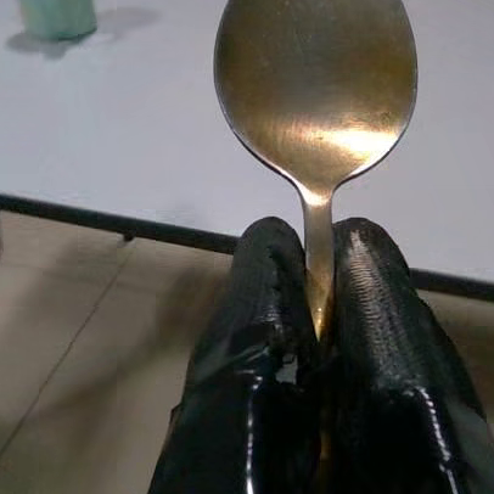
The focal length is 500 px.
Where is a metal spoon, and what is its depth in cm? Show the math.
Pixel: (315, 63)
Edge pixels: (257, 156), (415, 89)
Size in pixels = sqrt((415 - 257)^2 + (156 - 89)^2) = 172 px
True size: about 3.9 cm
Depth = focal length * true size / size in pixels = 500 * 3.9 / 172 = 11.3 cm
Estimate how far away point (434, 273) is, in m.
0.250
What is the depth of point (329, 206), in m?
0.107
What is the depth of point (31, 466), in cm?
81.1
